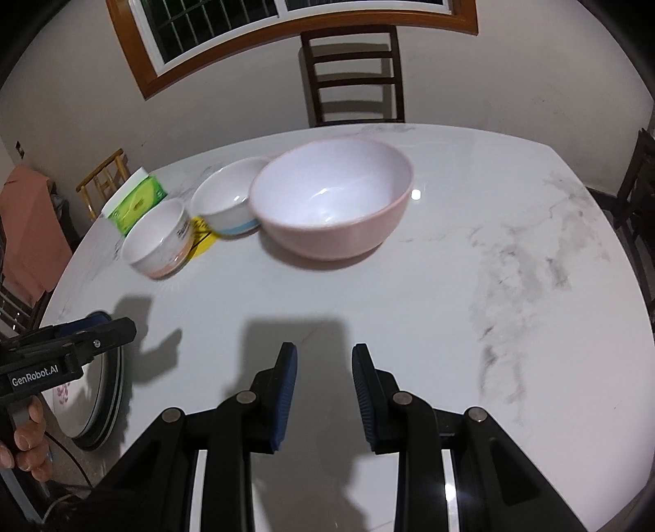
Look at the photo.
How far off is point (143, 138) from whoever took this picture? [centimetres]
95.3 cm
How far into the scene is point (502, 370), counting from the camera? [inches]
6.3 in
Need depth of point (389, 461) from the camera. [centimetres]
14.4 cm
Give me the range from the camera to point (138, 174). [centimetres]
39.0 cm
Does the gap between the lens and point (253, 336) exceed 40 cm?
no
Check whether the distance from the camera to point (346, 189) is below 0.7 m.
yes
